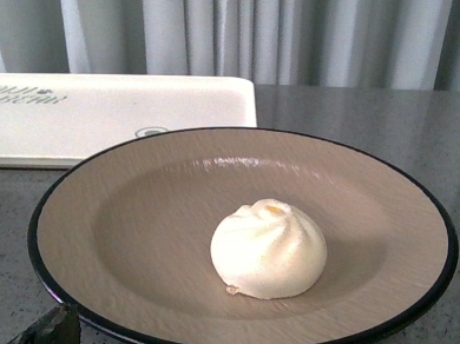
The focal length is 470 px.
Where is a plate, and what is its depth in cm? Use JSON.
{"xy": [120, 231], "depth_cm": 27.9}
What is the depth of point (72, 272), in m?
0.215
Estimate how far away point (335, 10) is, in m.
0.613
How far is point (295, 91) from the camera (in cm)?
62.6
